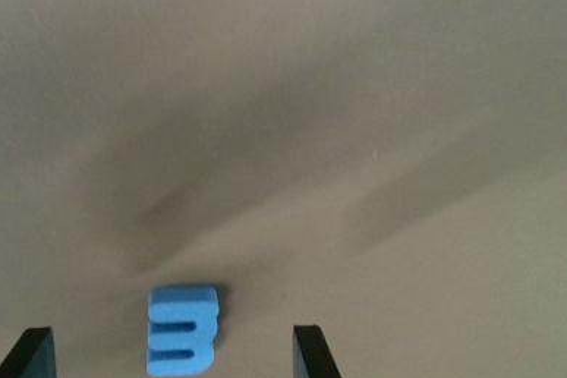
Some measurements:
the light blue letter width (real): 2.5 cm
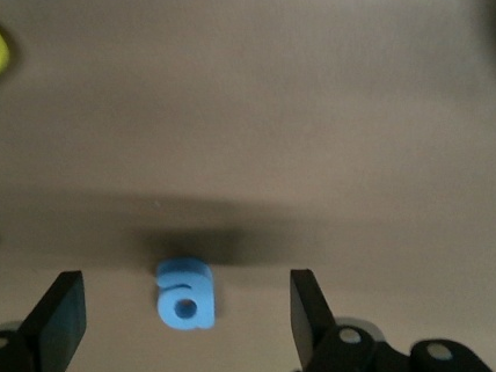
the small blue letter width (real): 2.3 cm
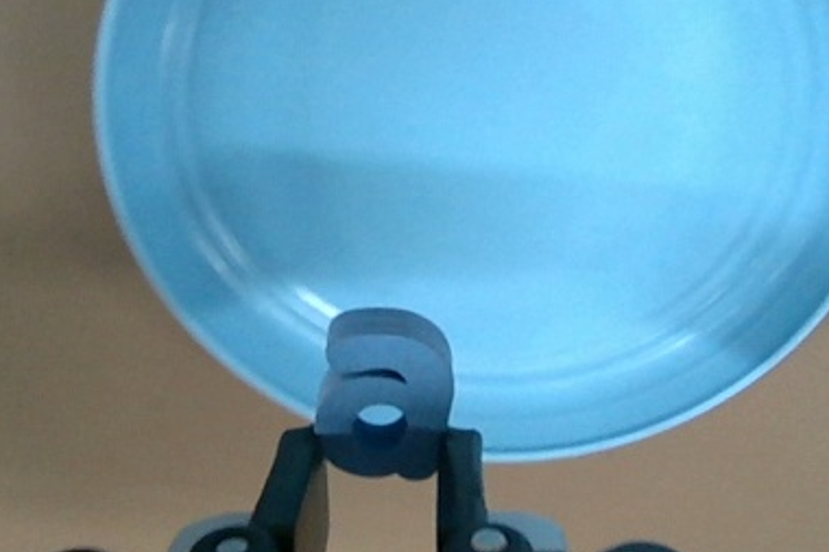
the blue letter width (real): 2.3 cm
